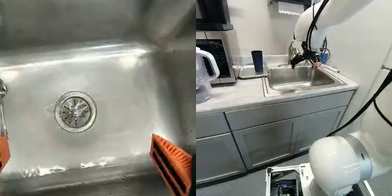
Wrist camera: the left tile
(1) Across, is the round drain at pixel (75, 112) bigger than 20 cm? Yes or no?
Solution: No.
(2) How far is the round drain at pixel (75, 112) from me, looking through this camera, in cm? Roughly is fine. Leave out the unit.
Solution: 49
